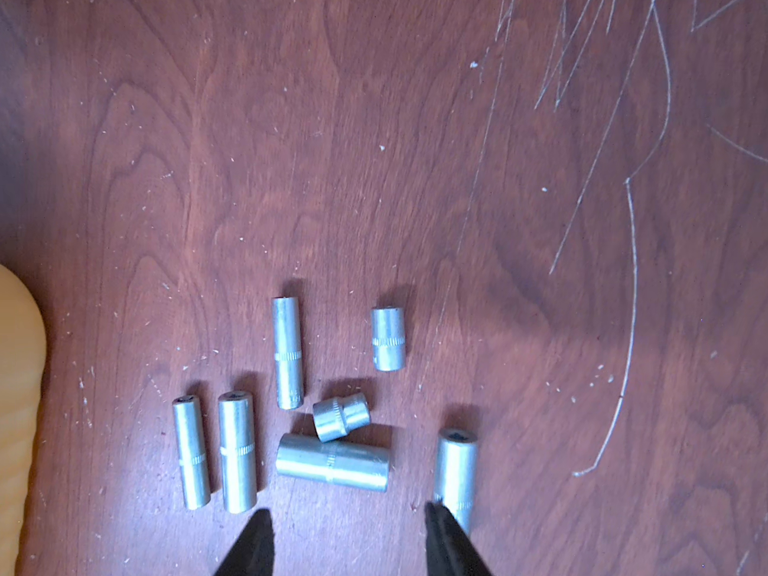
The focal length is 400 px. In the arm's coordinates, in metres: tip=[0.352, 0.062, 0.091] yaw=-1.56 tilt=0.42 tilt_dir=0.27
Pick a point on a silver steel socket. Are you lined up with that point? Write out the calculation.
Silver steel socket: at (336, 464)
Spot straight below the gripper: (381, 420)
Error right in the picture ≈ -0.017 m
Error up in the picture ≈ -0.013 m
Picture right, in the arm's axes = (cos(yaw), sin(yaw)) = (cos(-1.56), sin(-1.56)) = (0.011, -1.000)
Picture up, in the arm's axes = (-sin(yaw), cos(yaw)) = (1.000, 0.011)
Move = error right × picture right + error up × picture up = -0.017 × (0.011, -1.000) + (-0.013) × (1.000, 0.011) = (-0.013, 0.017) m
New position = tip + move = (0.352, 0.062) + (-0.013, 0.017) = (0.339, 0.079) m
Length of the move = √((-0.013)² + 0.017²) = 0.021 m
Lined up (within 0.02 m)? 0.021 ≥ 0.02, so no
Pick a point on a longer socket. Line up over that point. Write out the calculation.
Longer socket: at (285, 306)
Spot straight below the gripper: (381, 420)
Error right in the picture ≈ -0.039 m
Error up in the picture ≈ 0.047 m
Picture right, in the arm's axes = (cos(yaw), sin(yaw)) = (cos(-1.56), sin(-1.56)) = (0.011, -1.000)
Picture up, in the arm's axes = (-sin(yaw), cos(yaw)) = (1.000, 0.011)
Move = error right × picture right + error up × picture up = -0.039 × (0.011, -1.000) + 0.047 × (1.000, 0.011) = (0.047, 0.040) m
New position = tip + move = (0.352, 0.062) + (0.047, 0.040) = (0.399, 0.102) m
Length of the move = √(0.047² + 0.040²) = 0.062 m
Already lined up (within 0.02 m)? 0.062 ≥ 0.02, so no
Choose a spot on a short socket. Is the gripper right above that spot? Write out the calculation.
Short socket: at (340, 414)
Spot straight below the gripper: (381, 420)
Error right in the picture ≈ -0.016 m
Error up in the picture ≈ 0.006 m
Picture right, in the arm's axes = (cos(yaw), sin(yaw)) = (cos(-1.56), sin(-1.56)) = (0.011, -1.000)
Picture up, in the arm's axes = (-sin(yaw), cos(yaw)) = (1.000, 0.011)
Move = error right × picture right + error up × picture up = -0.016 × (0.011, -1.000) + 0.006 × (1.000, 0.011) = (0.006, 0.016) m
New position = tip + move = (0.352, 0.062) + (0.006, 0.016) = (0.358, 0.078) m
Length of the move = √(0.006² + 0.016²) = 0.017 m
Lined up (within 0.02 m)? 0.017 < 0.02, so yes
